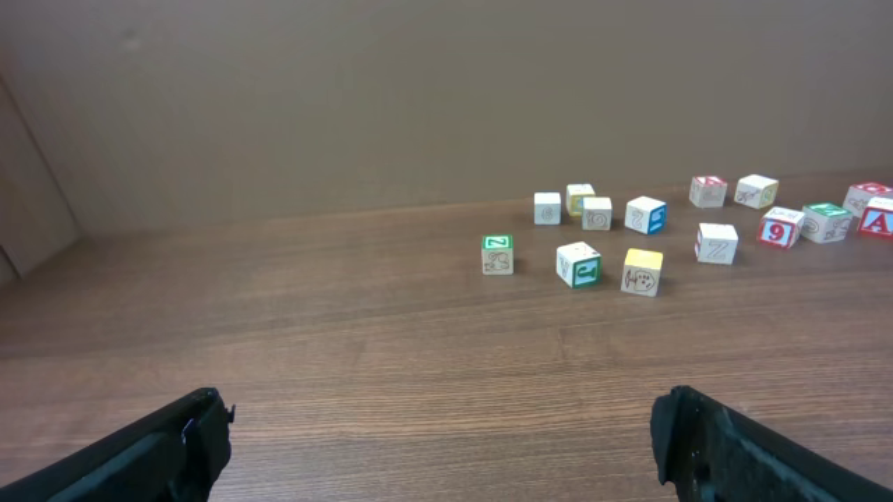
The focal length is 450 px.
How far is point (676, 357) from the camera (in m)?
0.337
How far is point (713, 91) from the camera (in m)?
0.551
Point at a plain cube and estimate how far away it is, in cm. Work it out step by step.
Pixel: (578, 258)
Edge pixels: (579, 243), (579, 287)
Size in pixels = 287 - 243 = 44 px
Actual size ≈ 4.2 cm
Depth = focal length * actual size / size in pixels = 450 * 4.2 / 44 = 43.0 cm
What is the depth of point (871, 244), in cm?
44.2
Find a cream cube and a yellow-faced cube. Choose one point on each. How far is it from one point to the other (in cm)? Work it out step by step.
Cream cube: at (758, 187), depth ≈ 51.7 cm
Yellow-faced cube: at (643, 264), depth ≈ 39.7 cm
Difference across the image ≈ 20.4 cm
Depth difference = 51.7 - 39.7 = 12.0 cm
Straight-line distance = sqrt(difference across the image^2 + depth difference^2) = sqrt(20.4^2 + 12.0^2) = 23.7 cm
